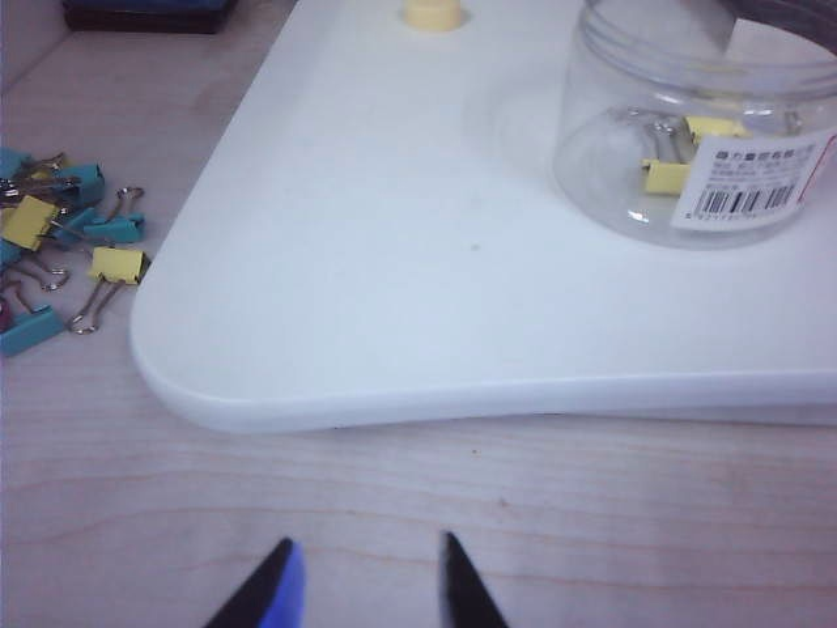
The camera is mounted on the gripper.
How far are the tips of the gripper jaws from the box at x=616, y=79 in meters? Leave out the unit.
Answer: 0.167
